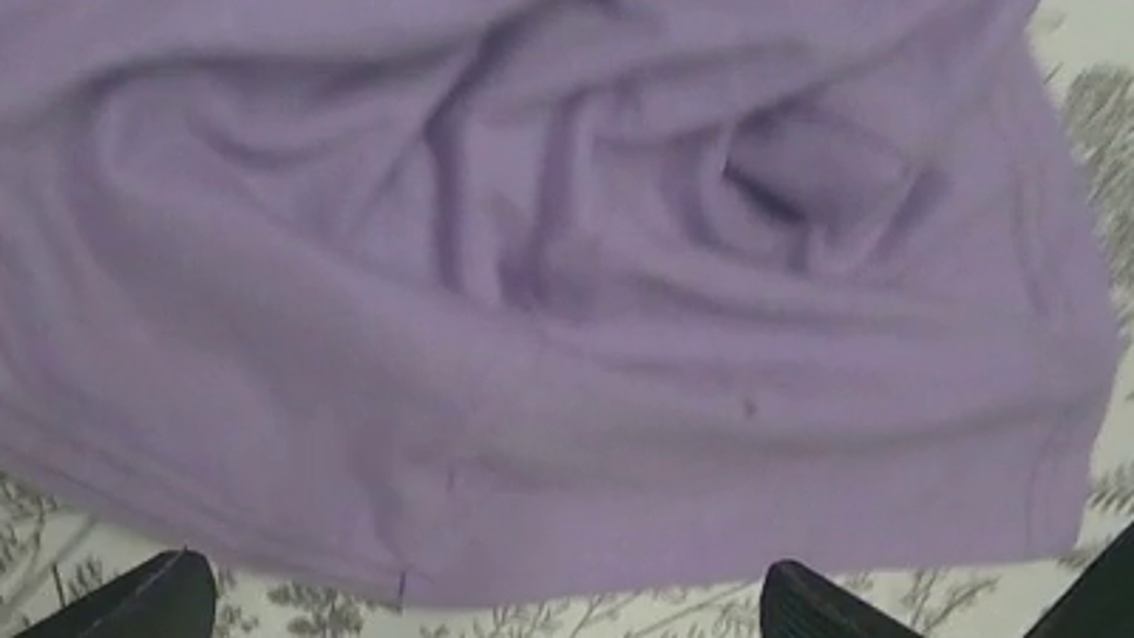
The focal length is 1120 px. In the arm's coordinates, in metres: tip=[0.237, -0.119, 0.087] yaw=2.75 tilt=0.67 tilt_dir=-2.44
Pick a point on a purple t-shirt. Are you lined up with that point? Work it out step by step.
Purple t-shirt: pixel (426, 180)
Spot straight below the gripper: (343, 425)
Error right in the image ≈ 0.018 m
Error up in the image ≈ 0.048 m
Image right, in the arm's axes = (cos(yaw), sin(yaw)) = (cos(2.75), sin(2.75)) = (-0.924, 0.382)
Image up, in the arm's axes = (-sin(yaw), cos(yaw)) = (-0.382, -0.924)
Move = error right × image right + error up × image up = 0.018 × (-0.924, 0.382) + 0.048 × (-0.382, -0.924) = (-0.035, -0.037) m
Target = tip + move = (0.237, -0.119) + (-0.035, -0.037) = (0.202, -0.156) m
Distance to move = √((-0.035)² + (-0.037)²) = 0.051 m
Lined up (within 0.02 m)? 0.051 ≥ 0.02, so no
